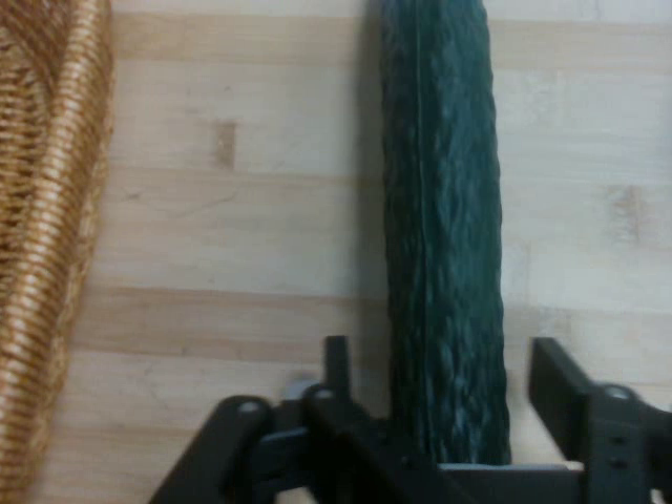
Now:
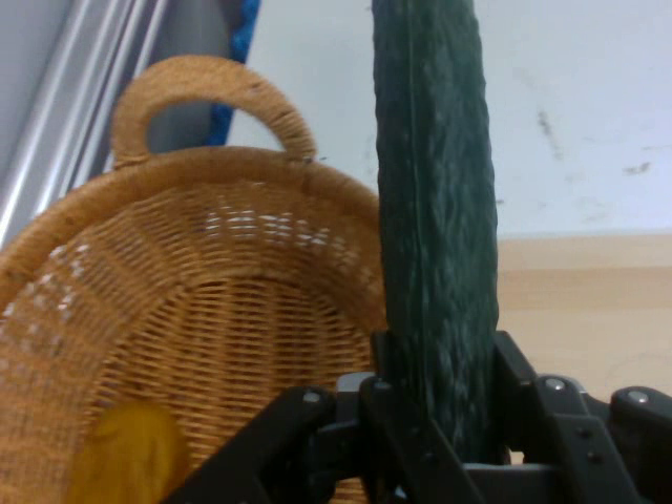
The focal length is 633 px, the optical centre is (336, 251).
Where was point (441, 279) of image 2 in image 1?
moved
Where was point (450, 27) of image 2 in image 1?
moved
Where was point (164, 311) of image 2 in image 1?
out of view
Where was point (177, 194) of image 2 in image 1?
out of view
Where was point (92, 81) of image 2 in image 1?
out of view
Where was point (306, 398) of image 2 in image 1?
on the gripper
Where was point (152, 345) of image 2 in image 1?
out of view
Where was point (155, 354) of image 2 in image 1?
out of view
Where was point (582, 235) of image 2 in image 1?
out of view
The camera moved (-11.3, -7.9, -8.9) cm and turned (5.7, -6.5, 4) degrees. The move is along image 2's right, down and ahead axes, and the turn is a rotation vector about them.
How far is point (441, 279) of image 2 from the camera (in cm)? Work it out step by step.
Match in image 1: it moved, so can't triangulate
Depth by eye: about 14.6 cm
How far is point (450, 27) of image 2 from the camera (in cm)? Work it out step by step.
Match in image 1: it moved, so can't triangulate
Depth by eye: about 14.9 cm
